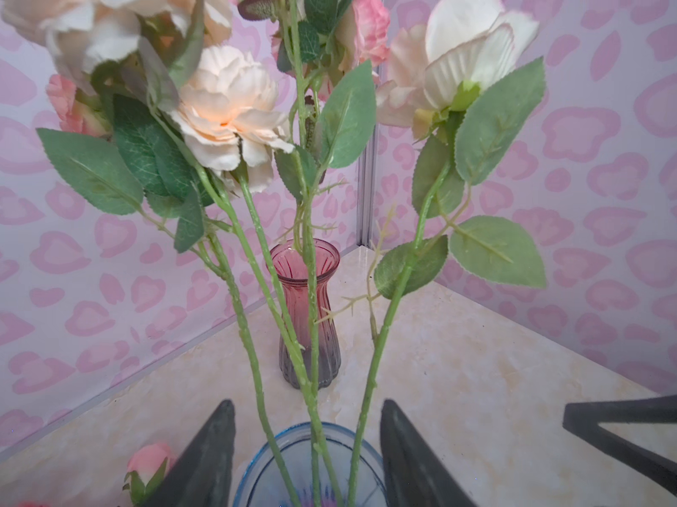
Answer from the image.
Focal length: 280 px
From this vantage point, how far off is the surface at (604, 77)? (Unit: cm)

Approximately 44.1 cm.

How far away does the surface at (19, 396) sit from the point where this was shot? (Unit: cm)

Approximately 37.1 cm.

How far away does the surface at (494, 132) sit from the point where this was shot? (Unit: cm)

Approximately 15.9 cm.

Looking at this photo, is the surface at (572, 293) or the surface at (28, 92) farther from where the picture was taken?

The surface at (572, 293).

